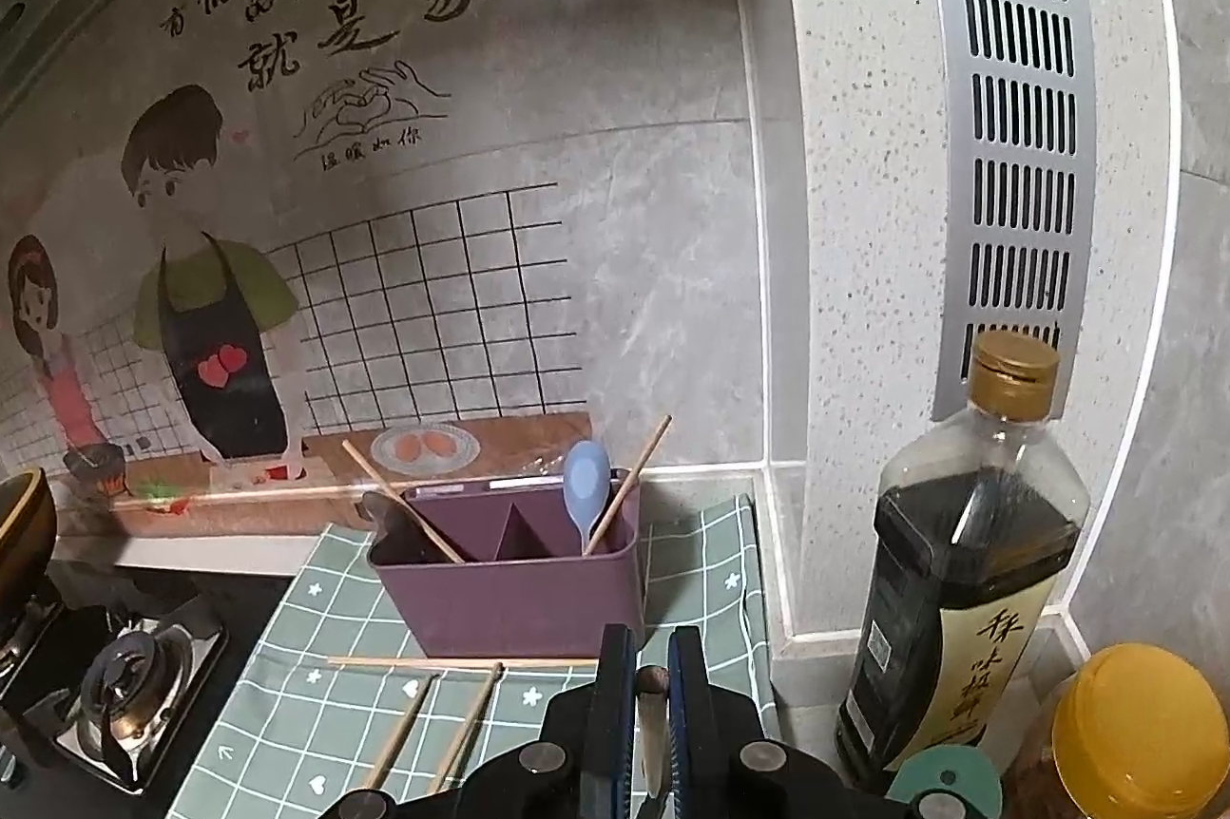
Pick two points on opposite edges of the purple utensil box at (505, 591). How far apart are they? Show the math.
Physical size ≈ 12.6 cm
Endpoints: (503, 488), (507, 658)
Size in pixels = sqrt((507 - 503)^2 + (658 - 488)^2) = 170 px
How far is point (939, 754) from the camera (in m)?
0.208
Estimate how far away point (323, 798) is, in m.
0.323
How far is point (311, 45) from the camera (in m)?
0.303
